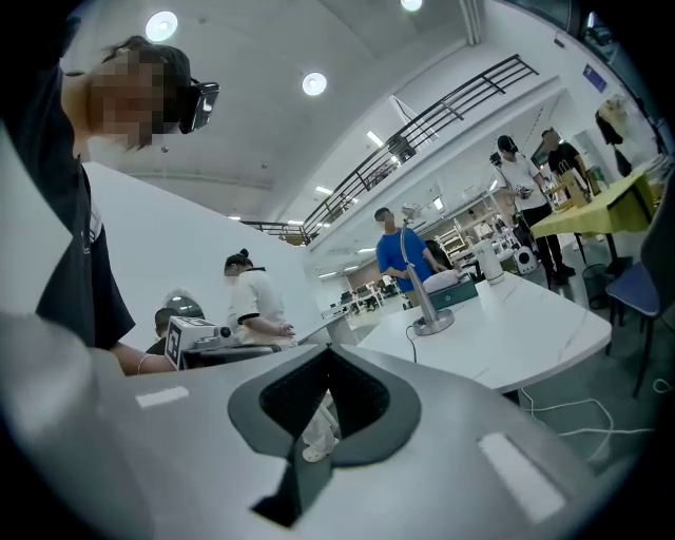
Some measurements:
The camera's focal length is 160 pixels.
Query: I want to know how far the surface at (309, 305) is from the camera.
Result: 215.1cm.
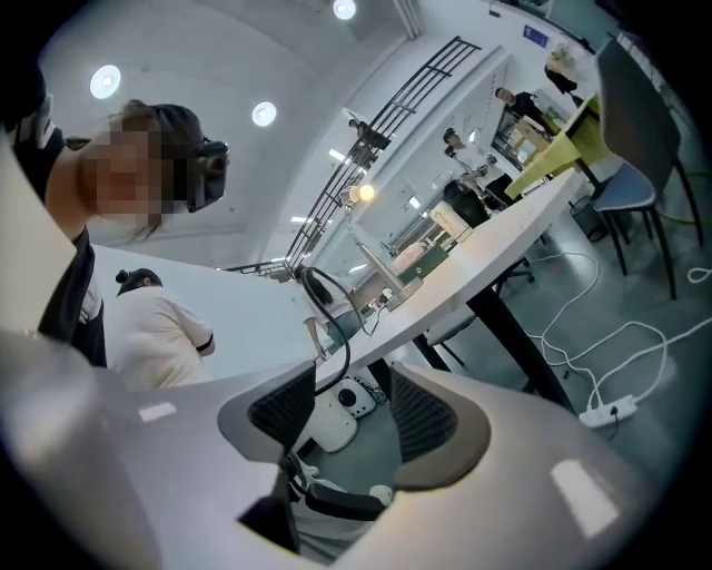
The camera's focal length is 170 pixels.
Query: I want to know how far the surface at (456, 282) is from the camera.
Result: 18.5cm.
